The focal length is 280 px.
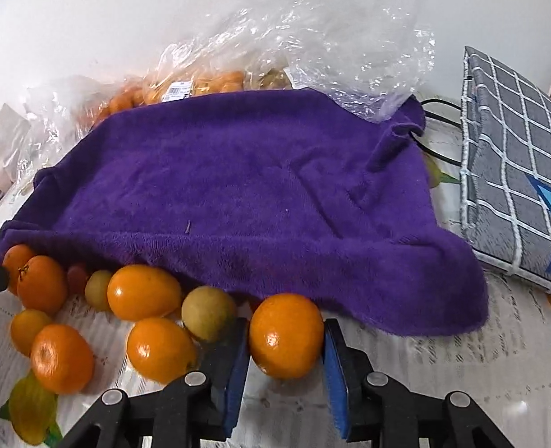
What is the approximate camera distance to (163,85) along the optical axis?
1.215 feet

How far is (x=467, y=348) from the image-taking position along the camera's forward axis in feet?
0.349

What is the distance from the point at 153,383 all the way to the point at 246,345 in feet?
0.206

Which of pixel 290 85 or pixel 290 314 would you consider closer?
pixel 290 314

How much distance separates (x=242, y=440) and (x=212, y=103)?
11.67 inches

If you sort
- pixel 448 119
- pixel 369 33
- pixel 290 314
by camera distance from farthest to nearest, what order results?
pixel 448 119 > pixel 369 33 > pixel 290 314

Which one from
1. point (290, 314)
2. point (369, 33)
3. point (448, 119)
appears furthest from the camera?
point (448, 119)

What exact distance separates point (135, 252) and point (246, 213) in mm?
77

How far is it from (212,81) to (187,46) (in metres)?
0.105

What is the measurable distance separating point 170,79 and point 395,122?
0.339m

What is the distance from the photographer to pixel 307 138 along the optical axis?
0.247 m

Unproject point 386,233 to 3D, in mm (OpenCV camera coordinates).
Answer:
(61, 4, 145)

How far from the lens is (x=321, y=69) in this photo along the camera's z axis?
0.257 meters

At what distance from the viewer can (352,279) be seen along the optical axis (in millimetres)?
115

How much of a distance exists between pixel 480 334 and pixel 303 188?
144mm

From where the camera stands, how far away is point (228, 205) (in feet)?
0.625

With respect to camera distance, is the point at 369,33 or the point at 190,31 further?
the point at 190,31

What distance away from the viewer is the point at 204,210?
19.0 cm

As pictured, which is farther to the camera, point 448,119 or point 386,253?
point 448,119

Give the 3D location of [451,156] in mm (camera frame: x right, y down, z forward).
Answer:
(171, -72, 229)

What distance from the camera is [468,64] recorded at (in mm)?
247

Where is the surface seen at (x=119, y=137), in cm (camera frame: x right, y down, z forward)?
(-19.0, -11.0, 29.1)

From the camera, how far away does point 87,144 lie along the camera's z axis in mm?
264
